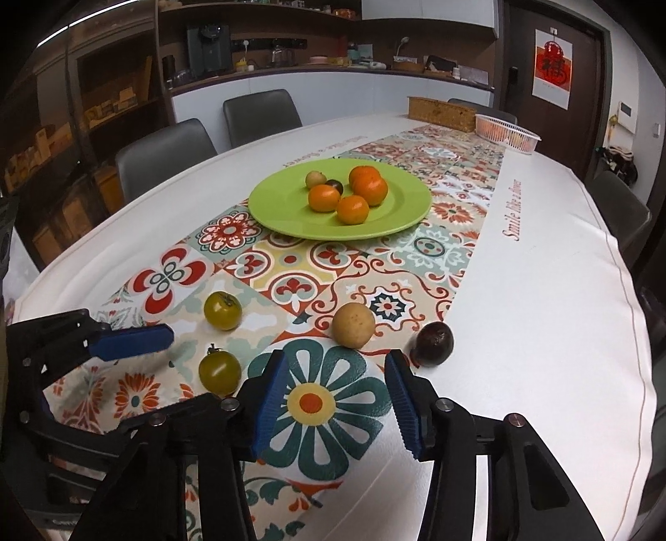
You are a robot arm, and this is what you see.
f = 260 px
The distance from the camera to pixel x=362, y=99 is 1519 millimetres.
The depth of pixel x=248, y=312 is 194 millimetres.
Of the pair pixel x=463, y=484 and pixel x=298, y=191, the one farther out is pixel x=298, y=191.
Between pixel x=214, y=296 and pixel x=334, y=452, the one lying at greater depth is pixel x=214, y=296.
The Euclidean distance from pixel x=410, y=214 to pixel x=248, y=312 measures 184 millimetres.
